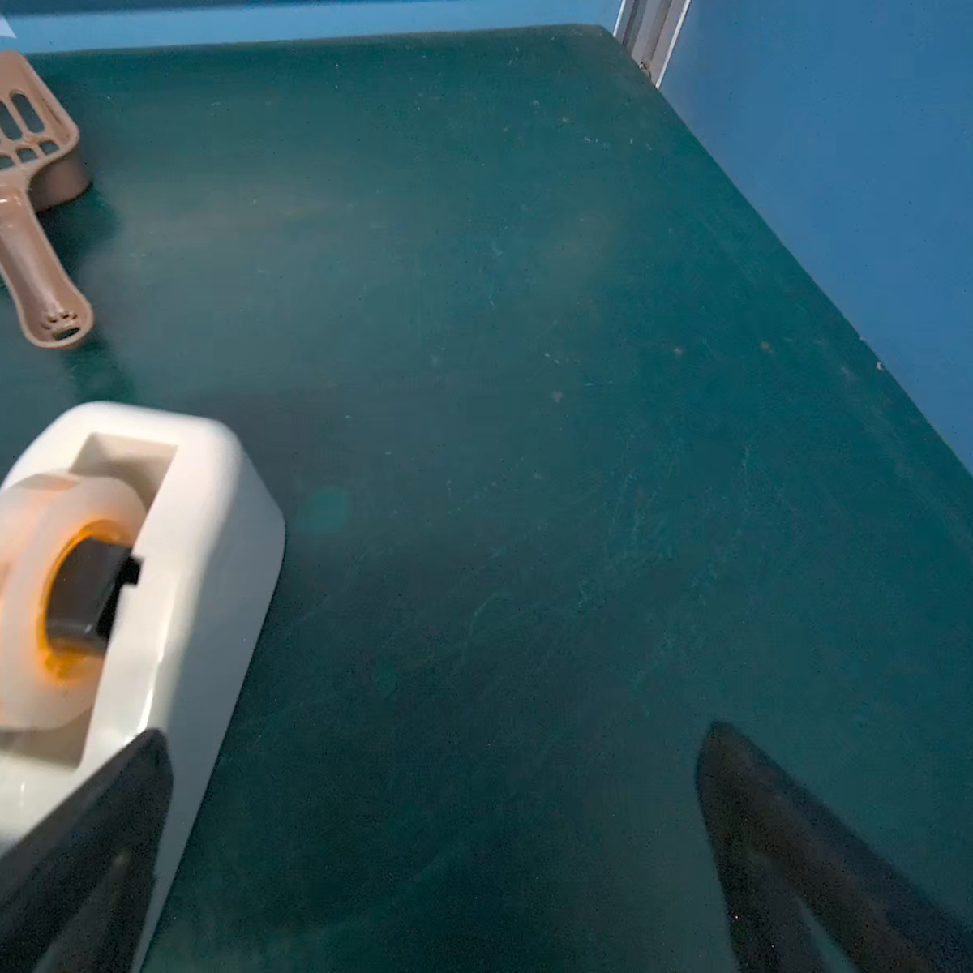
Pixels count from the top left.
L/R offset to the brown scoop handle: left by 14.1 cm
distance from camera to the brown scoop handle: 20.6 cm
